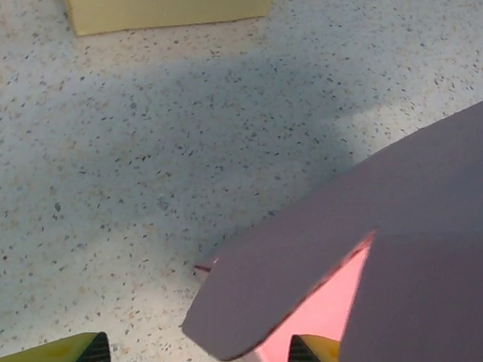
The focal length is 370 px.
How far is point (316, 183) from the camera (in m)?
0.256
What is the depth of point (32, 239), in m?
0.213
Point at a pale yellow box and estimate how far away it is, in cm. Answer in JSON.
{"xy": [95, 14], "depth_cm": 23.9}
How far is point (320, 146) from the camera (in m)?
0.264
